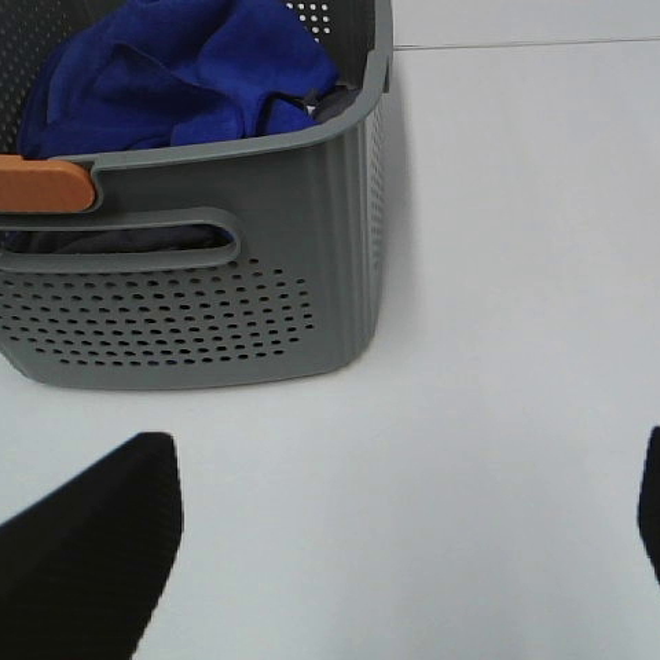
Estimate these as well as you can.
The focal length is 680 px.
Query: What two moves in the plane at right angles to the fingers would put the TCP in line with the orange handle grip at pixel <28, 183>? I need it in inches. Reply in plain English.
Result: Needs 5.9 inches left and 0.7 inches up to point at the orange handle grip at pixel <28, 183>.
Query: Advance the TCP 5 inches along its approach direction: would it remain short of the grey perforated basket at pixel <194, 310>? Answer yes or no.
Result: Yes.
Query: Is the grey perforated basket at pixel <194, 310> leftward or rightward of the gripper? Reply in plain English.
Result: That's left.
Query: From this vantage point, how far off is the orange handle grip at pixel <28, 183>? I need it in inches. Reply in plain English.
Result: It's roughly 10.8 inches from the lens.
